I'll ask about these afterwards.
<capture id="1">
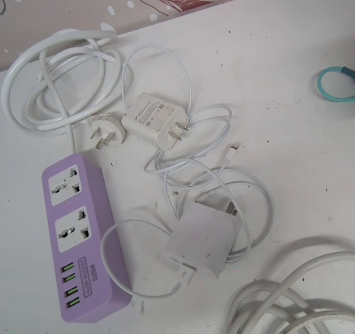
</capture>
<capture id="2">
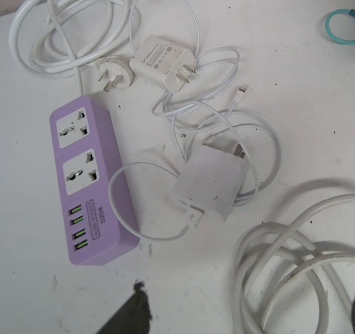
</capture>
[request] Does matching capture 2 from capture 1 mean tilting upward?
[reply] no
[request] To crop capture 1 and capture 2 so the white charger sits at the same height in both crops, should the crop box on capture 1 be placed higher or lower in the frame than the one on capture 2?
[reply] lower
